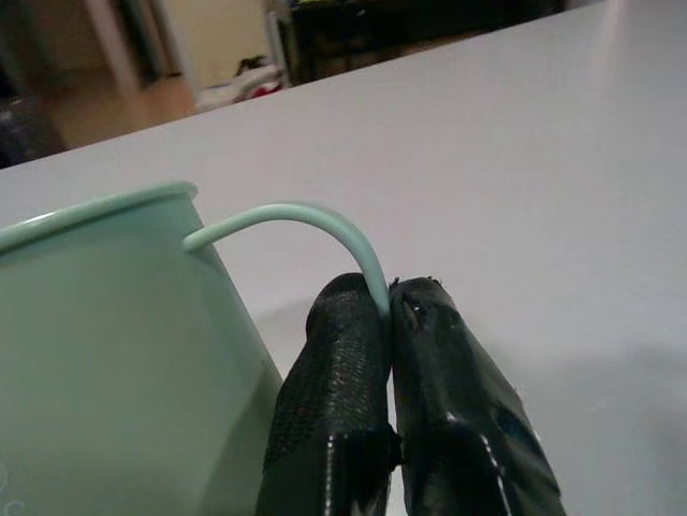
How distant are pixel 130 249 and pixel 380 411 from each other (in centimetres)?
5.5

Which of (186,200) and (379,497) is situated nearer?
(379,497)

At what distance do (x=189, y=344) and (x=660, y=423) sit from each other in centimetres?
16.0

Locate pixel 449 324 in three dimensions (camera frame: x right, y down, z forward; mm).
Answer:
(17, 10, 73)

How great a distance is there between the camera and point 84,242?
3.06 inches

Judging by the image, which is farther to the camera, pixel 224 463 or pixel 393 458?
pixel 224 463

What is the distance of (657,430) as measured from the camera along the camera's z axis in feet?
0.490

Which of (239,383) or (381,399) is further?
(239,383)

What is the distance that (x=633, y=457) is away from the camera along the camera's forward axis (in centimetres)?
14.3

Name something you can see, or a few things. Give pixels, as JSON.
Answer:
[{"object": "mint-green metal mug", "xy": [108, 356]}]

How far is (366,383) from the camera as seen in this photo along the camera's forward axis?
6.4 centimetres

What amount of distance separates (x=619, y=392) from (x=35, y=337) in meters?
0.182

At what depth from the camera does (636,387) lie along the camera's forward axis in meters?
0.163

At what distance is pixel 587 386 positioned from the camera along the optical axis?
165mm

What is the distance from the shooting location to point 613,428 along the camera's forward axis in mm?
151

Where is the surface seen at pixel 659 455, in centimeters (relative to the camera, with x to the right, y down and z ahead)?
(10.3, 6.3, 14.3)

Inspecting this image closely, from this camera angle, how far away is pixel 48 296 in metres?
0.074

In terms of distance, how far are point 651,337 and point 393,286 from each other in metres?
0.151
